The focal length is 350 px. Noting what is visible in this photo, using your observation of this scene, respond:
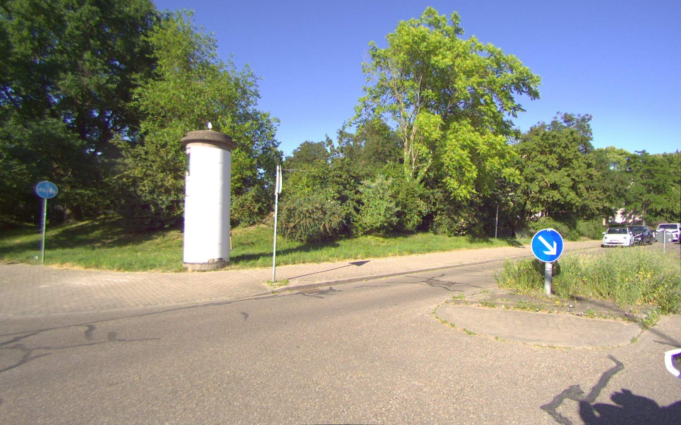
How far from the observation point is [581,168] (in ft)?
95.8

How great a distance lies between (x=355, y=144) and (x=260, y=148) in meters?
39.7

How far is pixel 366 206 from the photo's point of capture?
18.7 metres

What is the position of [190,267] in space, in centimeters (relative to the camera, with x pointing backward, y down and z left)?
(-1045, 151, 458)

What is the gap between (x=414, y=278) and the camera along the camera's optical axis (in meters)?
9.80

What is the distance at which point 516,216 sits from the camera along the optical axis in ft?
129

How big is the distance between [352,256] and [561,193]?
73.9 feet

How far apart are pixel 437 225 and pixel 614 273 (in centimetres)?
1703

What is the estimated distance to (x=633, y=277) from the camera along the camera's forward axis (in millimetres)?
5992

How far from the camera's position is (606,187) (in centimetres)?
3527

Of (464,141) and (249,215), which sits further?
(249,215)

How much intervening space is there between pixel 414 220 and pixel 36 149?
21.3 metres

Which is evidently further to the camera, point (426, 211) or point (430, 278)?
point (426, 211)

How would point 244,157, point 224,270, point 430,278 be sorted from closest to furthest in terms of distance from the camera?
point 430,278, point 224,270, point 244,157

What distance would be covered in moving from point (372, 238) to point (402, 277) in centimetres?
886

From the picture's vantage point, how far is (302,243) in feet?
54.9

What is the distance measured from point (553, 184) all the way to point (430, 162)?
14604mm

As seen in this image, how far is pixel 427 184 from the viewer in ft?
74.6

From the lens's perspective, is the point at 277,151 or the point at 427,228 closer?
the point at 427,228

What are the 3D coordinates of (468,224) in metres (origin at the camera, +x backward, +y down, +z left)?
(-24.46, 0.62, -8.77)

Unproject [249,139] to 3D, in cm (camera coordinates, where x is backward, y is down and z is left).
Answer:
(-2019, -423, 541)

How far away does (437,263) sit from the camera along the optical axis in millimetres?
12692

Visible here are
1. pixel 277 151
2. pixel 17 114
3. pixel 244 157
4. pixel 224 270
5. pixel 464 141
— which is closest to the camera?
pixel 224 270
